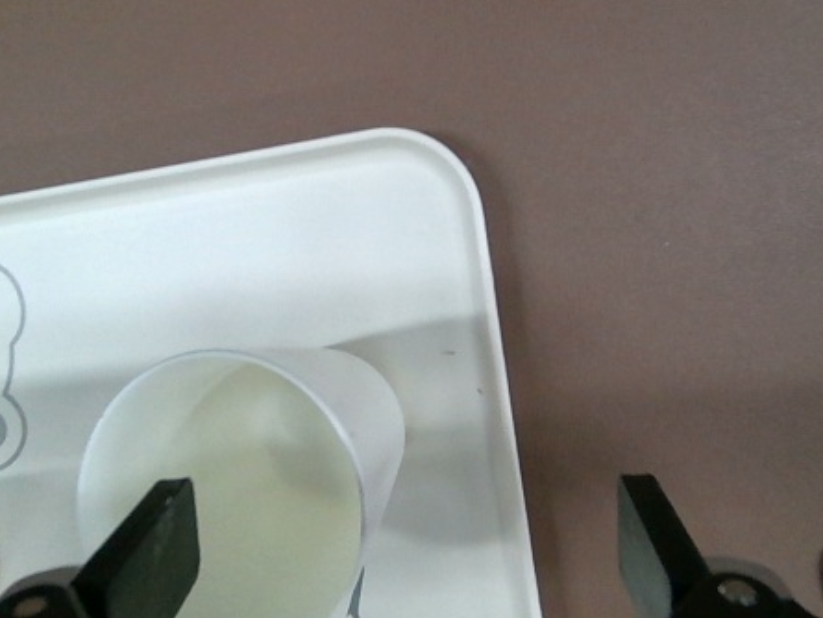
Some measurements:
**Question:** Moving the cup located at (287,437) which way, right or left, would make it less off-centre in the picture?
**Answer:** Right

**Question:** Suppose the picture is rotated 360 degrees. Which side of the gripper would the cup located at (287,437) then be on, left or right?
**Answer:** Left

